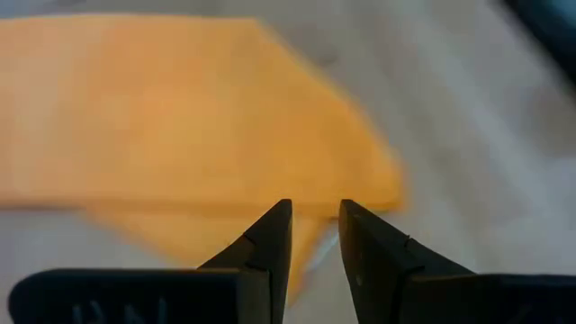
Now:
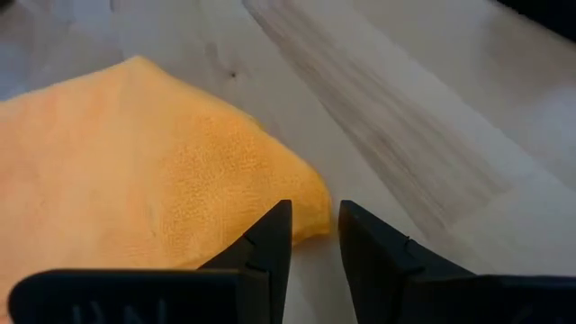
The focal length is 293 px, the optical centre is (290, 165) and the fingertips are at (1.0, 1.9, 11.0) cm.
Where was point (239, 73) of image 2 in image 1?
[339, 63]
